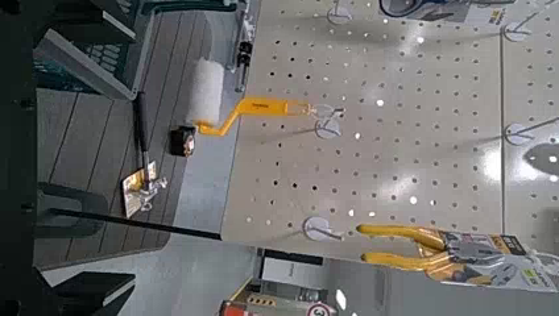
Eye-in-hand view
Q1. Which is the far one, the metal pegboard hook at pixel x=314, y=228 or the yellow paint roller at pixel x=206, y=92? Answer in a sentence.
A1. That's the metal pegboard hook.

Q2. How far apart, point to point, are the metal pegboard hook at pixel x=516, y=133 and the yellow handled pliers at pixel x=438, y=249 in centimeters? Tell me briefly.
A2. 24.4 cm or so.

